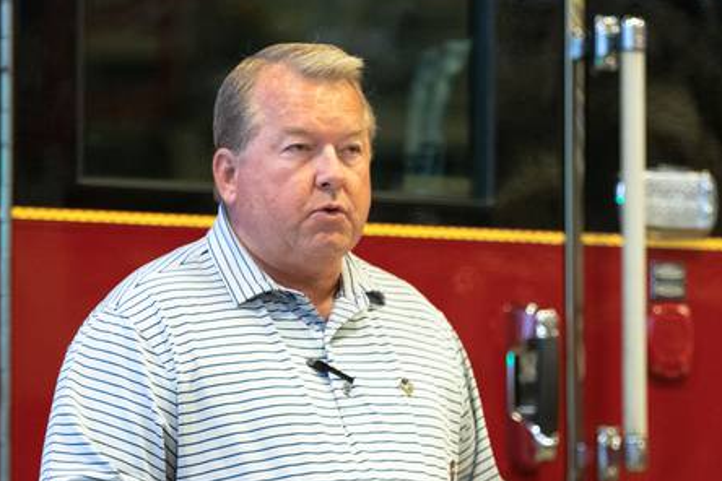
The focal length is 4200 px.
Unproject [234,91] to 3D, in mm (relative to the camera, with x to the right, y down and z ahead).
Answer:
(-169, -199, 5628)

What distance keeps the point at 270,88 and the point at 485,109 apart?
1.40m

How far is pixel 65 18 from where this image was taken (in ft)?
21.1

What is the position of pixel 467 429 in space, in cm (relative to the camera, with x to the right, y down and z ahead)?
(15, 27, 591)

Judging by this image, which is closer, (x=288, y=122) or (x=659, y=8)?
(x=288, y=122)

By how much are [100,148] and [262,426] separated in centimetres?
128

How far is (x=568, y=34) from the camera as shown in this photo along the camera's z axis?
7003mm

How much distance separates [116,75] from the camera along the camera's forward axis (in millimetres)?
6482

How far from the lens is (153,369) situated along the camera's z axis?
524cm

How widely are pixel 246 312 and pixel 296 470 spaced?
0.90ft

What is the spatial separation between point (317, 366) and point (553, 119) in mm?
1623

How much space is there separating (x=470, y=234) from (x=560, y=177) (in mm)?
217

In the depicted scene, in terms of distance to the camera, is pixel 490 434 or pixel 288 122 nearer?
pixel 288 122

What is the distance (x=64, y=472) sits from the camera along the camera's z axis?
5075 millimetres

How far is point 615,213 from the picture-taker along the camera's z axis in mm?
6996

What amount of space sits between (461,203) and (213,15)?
0.55 metres

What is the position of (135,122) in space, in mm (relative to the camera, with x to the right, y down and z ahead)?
(-349, -183, 6518)

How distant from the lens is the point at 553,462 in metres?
6.86

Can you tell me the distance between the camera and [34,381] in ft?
20.6

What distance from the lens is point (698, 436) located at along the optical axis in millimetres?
7087

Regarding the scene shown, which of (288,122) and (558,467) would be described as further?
(558,467)
